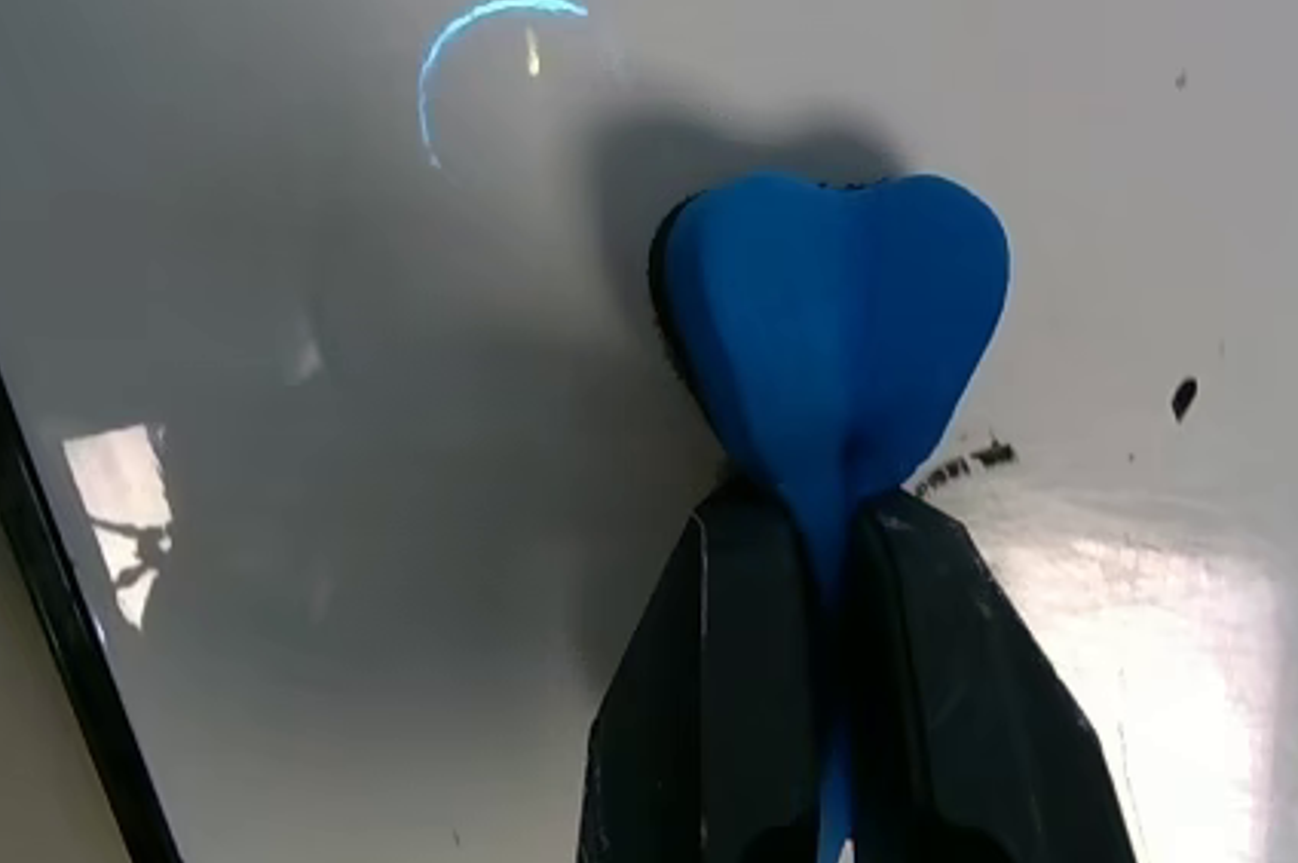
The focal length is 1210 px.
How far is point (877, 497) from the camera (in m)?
0.115
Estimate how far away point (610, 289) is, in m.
0.136
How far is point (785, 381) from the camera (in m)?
0.115
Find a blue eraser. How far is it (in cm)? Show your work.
Location: (828, 313)
Endpoints: (716, 430), (1006, 241)
Size in the image = sqrt((1006 - 716)^2 + (430 - 241)^2) = 346 px
Physical size ≈ 3.5 cm
Depth = focal length * physical size / size in the image = 1210 * 3.5 / 346 = 12.2 cm
